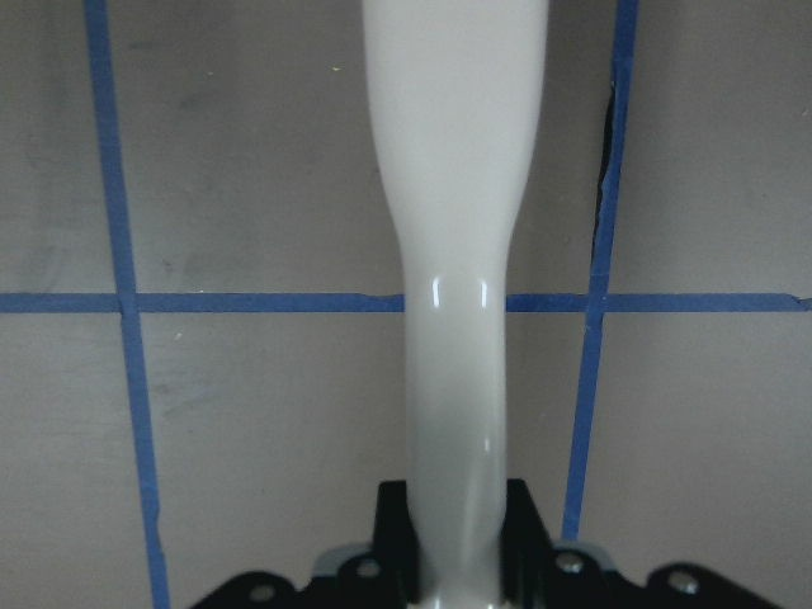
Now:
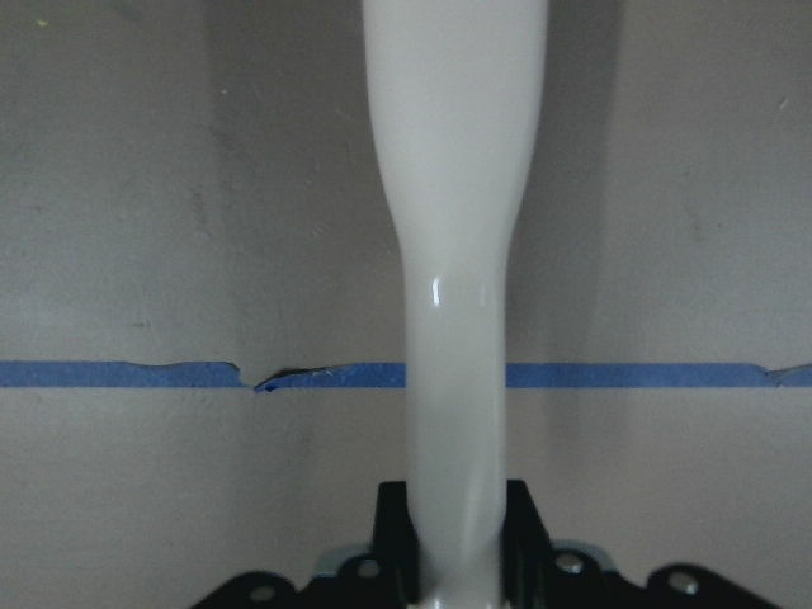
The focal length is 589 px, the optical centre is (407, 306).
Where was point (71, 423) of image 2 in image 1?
[316, 338]
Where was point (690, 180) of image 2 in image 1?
[743, 165]
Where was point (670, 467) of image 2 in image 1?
[731, 372]
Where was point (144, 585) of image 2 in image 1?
[350, 464]
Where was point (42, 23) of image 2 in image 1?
[334, 68]
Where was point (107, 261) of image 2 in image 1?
[355, 223]
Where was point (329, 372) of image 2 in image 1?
hidden
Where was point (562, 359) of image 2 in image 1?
[655, 291]
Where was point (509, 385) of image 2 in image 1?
[618, 310]
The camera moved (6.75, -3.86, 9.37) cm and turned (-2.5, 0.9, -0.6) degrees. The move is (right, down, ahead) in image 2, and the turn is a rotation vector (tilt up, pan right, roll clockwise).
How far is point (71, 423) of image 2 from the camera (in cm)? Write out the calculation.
In image 1: (316, 338)
Lens distortion: small
With the camera's turn undone = (316, 338) rotated by (2.5, -0.9, 0.6) degrees = (306, 311)
Disparity in x = 306 - 71 = 235 px
Pixels from centre = 306 - 407 = -101 px
Depth = (focal length * move right - pixels from centre * move ahead) / disparity = (589 * 6.75 - (-101) * 9.37) / 235 = (3975.75 - (-946.37)) / 235 = 4922.12 / 235 = 20.9 cm
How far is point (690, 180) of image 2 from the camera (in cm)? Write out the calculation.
In image 1: (743, 165)
Lens distortion: small
With the camera's turn undone = (743, 165) rotated by (2.5, -0.9, 0.6) degrees = (736, 142)
Disparity in x = 736 - 690 = 46 px
Pixels from centre = 736 - 407 = 329 px
Depth = (focal length * move right - pixels from centre * move ahead) / disparity = (589 * 6.75 - 329 * 9.37) / 46 = (3975.75 - 3082.73) / 46 = 893.02 / 46 = 19.4 cm
